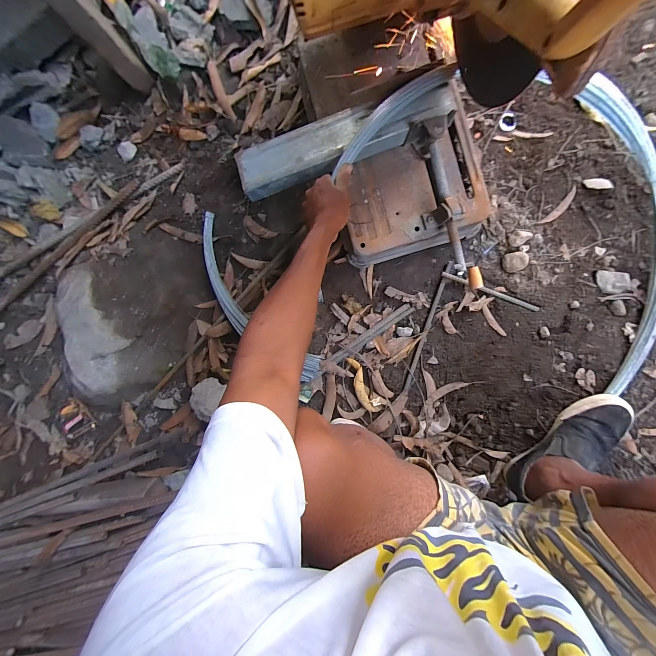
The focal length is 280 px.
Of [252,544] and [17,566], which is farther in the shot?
[17,566]

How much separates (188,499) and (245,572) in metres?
0.066

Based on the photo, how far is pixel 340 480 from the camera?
0.914 ft

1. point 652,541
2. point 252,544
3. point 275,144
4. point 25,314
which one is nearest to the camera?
point 252,544

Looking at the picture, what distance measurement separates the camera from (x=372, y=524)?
300 millimetres

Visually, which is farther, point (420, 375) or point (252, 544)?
point (420, 375)

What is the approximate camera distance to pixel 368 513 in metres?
0.296

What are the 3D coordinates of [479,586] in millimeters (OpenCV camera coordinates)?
(122, 208, 223)

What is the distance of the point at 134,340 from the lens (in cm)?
64.2

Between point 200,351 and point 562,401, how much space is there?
79.8 cm

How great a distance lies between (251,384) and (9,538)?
874mm

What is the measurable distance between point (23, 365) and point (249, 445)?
857 mm

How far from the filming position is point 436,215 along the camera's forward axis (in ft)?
1.672

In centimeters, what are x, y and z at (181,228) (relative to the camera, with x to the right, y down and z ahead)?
(-35.3, -23.9, 66.8)

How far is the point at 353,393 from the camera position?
24.88 inches

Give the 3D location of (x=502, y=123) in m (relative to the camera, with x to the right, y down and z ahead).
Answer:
(0.361, -0.421, 0.572)

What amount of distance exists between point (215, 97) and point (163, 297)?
461 mm

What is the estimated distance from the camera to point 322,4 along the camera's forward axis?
28.4 cm

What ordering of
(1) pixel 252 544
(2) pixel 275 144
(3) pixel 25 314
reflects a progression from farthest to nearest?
(3) pixel 25 314 > (2) pixel 275 144 > (1) pixel 252 544

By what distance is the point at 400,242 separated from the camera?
1.742 ft

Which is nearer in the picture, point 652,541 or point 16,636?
point 652,541

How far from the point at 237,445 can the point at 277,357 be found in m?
0.111

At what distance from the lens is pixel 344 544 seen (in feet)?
0.929
